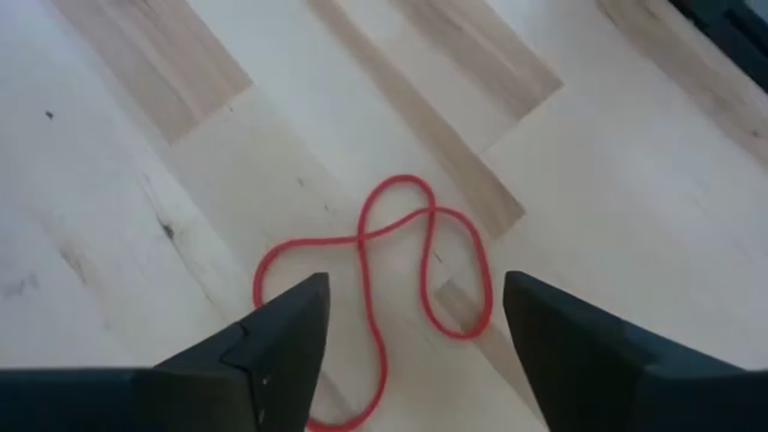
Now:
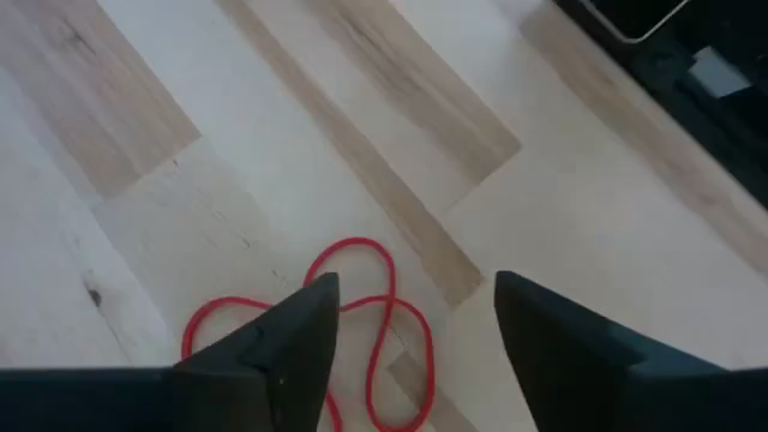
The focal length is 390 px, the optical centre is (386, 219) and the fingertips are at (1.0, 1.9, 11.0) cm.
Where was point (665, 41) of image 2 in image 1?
out of view
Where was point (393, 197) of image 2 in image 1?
[434, 135]
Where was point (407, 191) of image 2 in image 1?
[448, 129]
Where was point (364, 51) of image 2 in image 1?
out of view
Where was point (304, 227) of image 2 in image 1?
[353, 167]
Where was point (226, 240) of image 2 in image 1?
[282, 182]
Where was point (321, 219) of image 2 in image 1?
[368, 158]
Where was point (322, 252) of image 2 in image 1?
[371, 190]
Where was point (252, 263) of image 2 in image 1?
[307, 201]
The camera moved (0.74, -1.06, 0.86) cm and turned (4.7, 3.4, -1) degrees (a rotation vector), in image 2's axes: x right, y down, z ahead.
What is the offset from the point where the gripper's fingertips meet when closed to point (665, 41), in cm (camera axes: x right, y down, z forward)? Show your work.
In image 1: out of view, so can't triangulate
Depth ≈ 14.3 cm
Right of the camera ≈ 10.4 cm
Down from the camera ≈ -6.6 cm
Offset = (right, down, depth) - fingertips = (10.4, -6.6, 14.3) - (1.0, 1.9, 11.0) = (9.4, -8.5, 3.3) cm
Would closing now pinch that exact spot? no
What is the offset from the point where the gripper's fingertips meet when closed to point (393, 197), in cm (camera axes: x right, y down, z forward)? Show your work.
In image 1: (434, 135)
Lens distortion: small
Corrected for the turn = (434, 135) rotated by (-4.7, -3.4, 1) degrees = (411, 169)
Disparity in y = 169 - 197 = -28 px
Pixels from centre = 169 - 219 = -50 px
Depth = (focal length * move down - pixels from centre * move ahead) / disparity = (390 * (-1.06) - (-50) * 0.86) / (-28) = (-413.4 - (-43)) / (-28) = -370.4 / (-28) = 13.2 cm
Right of the camera = (x - centre x) * depth / focal length = (393 - 386) * 13.2 / 390 = 0.2 cm
Down from the camera = (y - centre y) * depth / focal length = (197 - 219) * 13.2 / 390 = -0.7 cm
Offset = (right, down, depth) - fingertips = (0.2, -0.7, 13.2) - (1.0, 1.9, 11.0) = (-0.8, -2.6, 2.2) cm
Would closing now pinch that exact spot? no
